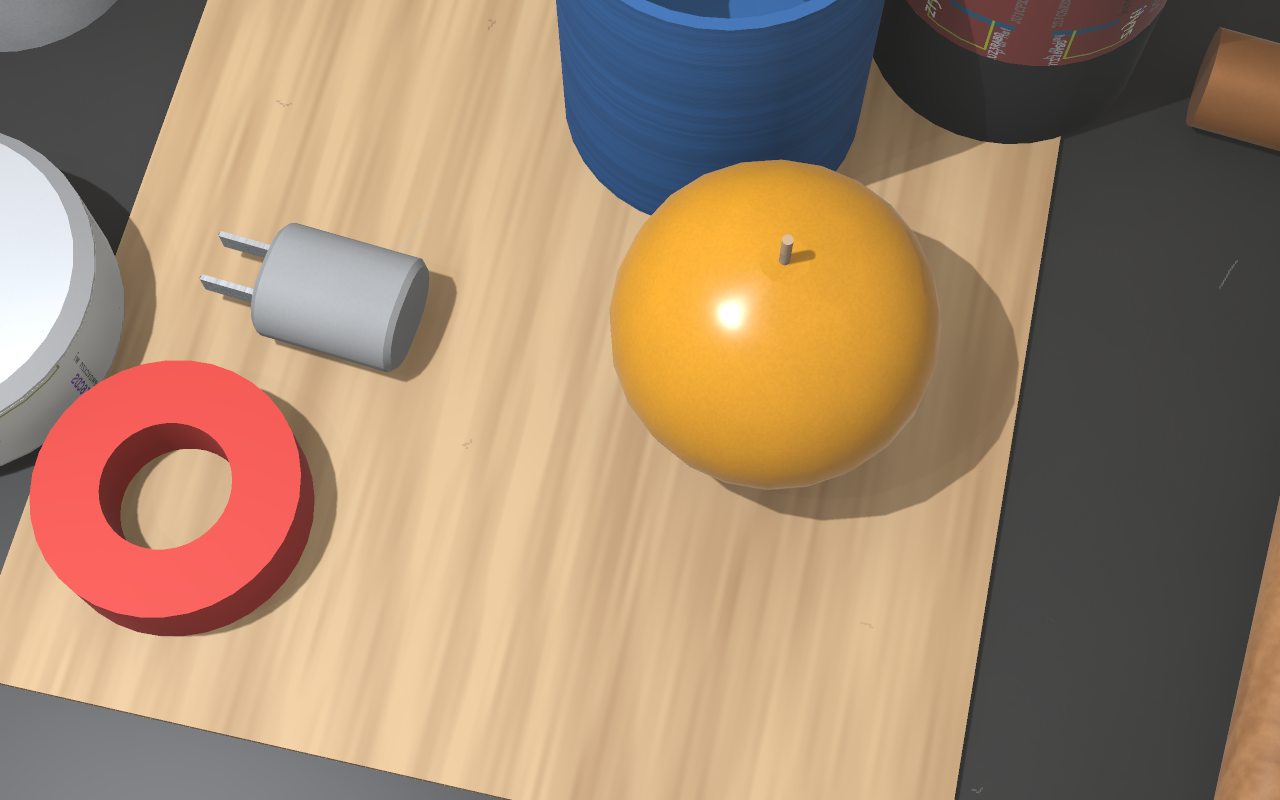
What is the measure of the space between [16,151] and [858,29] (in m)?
0.209

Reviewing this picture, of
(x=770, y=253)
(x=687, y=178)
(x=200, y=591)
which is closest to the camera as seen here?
(x=770, y=253)

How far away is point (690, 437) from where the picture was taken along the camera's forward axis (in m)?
0.409

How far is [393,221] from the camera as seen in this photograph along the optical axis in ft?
1.575

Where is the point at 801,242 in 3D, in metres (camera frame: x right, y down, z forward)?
(0.036, -0.035, 0.398)

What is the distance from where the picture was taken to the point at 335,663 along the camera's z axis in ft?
1.437

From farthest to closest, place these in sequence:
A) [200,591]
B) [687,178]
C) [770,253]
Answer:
[687,178]
[200,591]
[770,253]

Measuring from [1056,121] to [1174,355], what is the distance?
2.72 inches

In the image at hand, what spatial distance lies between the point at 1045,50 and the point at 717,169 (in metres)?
0.085

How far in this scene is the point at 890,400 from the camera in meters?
0.405

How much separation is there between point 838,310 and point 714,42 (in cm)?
6.4

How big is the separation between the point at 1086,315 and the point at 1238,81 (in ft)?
0.236

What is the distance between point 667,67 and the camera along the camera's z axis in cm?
40.7

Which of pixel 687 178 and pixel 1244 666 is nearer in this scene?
pixel 1244 666

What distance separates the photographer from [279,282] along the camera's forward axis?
1.466ft

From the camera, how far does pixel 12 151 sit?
1.472 feet

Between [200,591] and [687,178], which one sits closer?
[200,591]

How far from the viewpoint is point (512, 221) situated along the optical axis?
0.480 meters

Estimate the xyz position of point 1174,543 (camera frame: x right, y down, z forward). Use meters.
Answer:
(0.133, 0.036, 0.450)

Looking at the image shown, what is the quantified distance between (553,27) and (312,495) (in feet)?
0.488

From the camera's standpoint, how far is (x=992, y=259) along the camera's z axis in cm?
47.5

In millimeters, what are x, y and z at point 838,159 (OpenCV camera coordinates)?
(53, -64, 479)

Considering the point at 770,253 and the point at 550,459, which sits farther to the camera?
the point at 550,459
